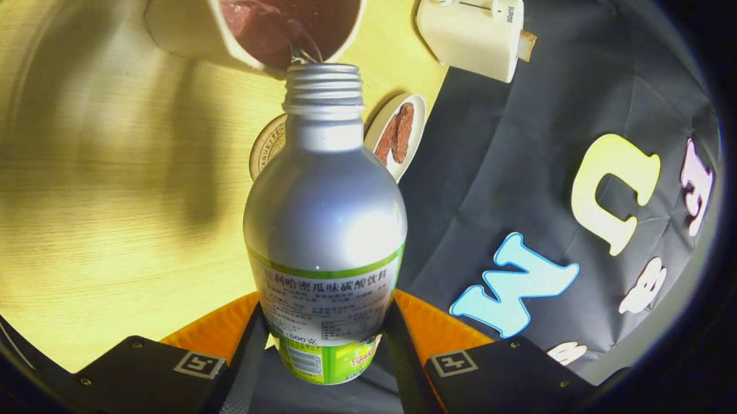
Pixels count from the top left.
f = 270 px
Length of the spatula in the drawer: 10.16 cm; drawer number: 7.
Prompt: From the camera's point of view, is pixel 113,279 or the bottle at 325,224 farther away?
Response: Pixel 113,279.

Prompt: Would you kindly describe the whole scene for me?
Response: A gripper with black and orange fingers is holding a metal container with a green-trimmed label over a light wooden table. Nearby are a pale container with a reddish interior, a small dish of reddish-brown items and a white appliance. To the right, colorful letter shapes lie on a dark cloth.

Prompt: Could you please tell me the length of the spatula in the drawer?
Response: The spatula in the drawer is 10.16 cm long.

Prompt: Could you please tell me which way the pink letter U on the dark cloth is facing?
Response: That curved letter is yellow, not pink.

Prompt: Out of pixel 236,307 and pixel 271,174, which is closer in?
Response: Pixel 271,174.

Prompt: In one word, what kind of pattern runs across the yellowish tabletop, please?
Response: Woodgrain

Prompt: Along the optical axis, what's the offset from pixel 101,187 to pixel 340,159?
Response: Roughly -3.1 cm.

